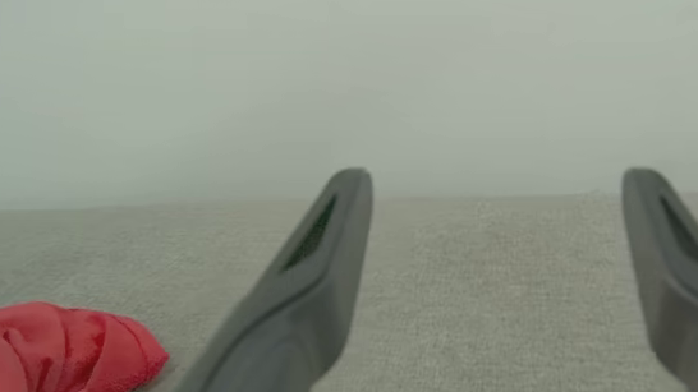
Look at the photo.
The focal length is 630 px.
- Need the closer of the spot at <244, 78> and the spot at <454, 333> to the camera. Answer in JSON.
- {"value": "spot at <454, 333>"}
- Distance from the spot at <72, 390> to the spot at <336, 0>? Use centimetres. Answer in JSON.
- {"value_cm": 42.7}
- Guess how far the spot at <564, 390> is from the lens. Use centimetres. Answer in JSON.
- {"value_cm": 27.1}
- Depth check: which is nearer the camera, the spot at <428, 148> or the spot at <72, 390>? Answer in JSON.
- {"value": "spot at <72, 390>"}
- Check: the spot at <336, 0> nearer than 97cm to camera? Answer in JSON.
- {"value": true}
